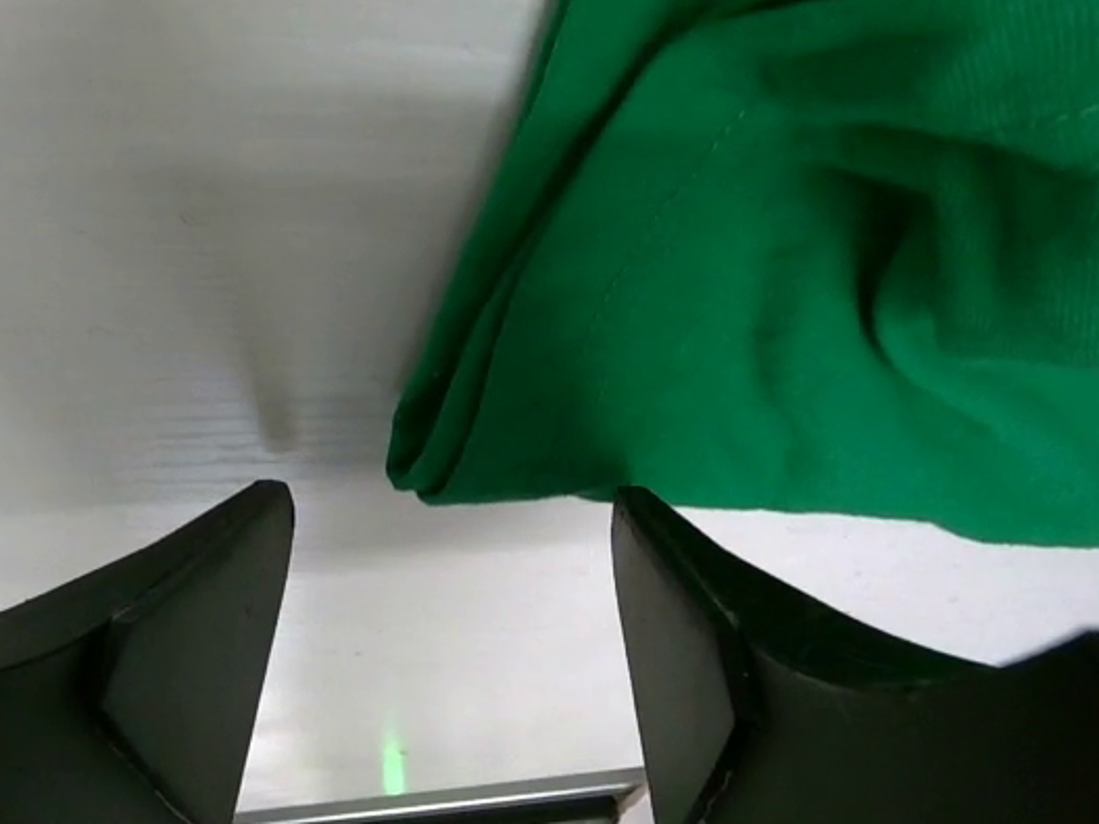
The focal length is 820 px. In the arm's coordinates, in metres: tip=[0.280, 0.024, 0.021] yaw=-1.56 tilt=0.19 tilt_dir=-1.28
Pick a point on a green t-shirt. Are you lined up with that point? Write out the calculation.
Green t-shirt: at (814, 247)
Spot straight below the gripper: (445, 494)
Error right in the picture ≈ 0.060 m
Error up in the picture ≈ 0.044 m
Picture right, in the arm's axes = (cos(yaw), sin(yaw)) = (cos(-1.56), sin(-1.56)) = (0.011, -1.000)
Picture up, in the arm's axes = (-sin(yaw), cos(yaw)) = (1.000, 0.011)
Move = error right × picture right + error up × picture up = 0.060 × (0.011, -1.000) + 0.044 × (1.000, 0.011) = (0.045, -0.060) m
Goal = tip + move = (0.280, 0.024) + (0.045, -0.060) = (0.325, -0.036) m
Distance to move = √(0.045² + (-0.060)²) = 0.075 m
Lined up (within 0.02 m)? 0.075 ≥ 0.02, so no
